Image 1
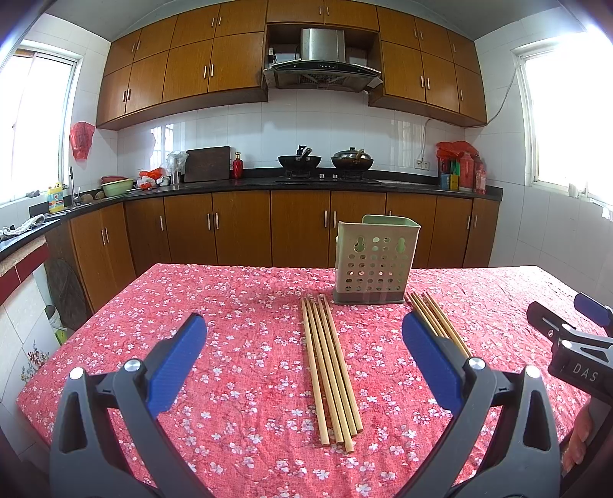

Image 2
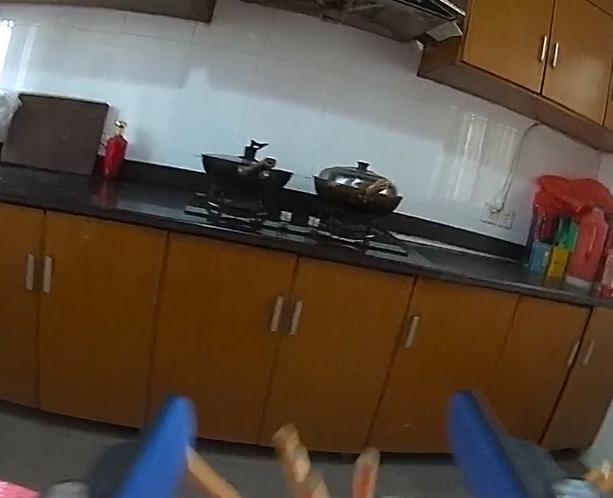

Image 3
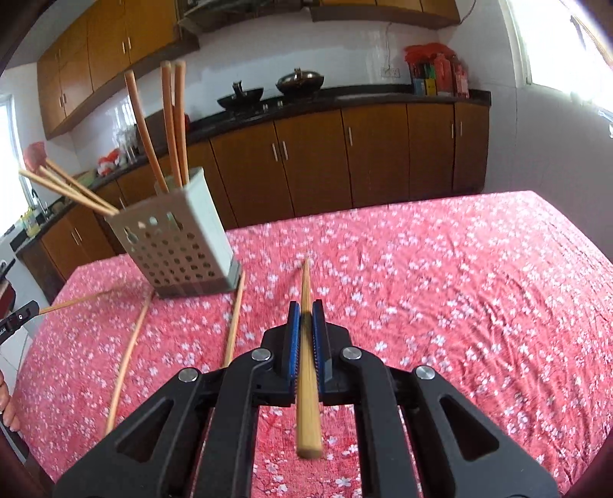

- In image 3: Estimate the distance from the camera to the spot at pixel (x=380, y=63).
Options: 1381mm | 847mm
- 1381mm
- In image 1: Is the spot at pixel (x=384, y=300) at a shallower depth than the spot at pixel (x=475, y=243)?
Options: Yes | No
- Yes
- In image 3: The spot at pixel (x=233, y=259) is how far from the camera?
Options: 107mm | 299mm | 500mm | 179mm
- 299mm
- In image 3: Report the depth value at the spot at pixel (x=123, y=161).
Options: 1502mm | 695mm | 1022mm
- 1502mm
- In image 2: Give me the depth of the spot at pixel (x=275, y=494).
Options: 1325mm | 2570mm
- 1325mm
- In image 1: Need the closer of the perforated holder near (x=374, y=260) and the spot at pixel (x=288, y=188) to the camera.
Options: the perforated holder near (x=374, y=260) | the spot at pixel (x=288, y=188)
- the perforated holder near (x=374, y=260)
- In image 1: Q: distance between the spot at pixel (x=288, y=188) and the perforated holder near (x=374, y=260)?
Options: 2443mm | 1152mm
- 1152mm
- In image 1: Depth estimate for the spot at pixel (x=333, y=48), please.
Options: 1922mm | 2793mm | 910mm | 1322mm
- 1322mm
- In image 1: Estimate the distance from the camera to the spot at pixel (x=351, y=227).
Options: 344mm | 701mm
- 344mm
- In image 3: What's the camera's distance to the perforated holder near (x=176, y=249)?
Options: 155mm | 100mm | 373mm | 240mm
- 240mm
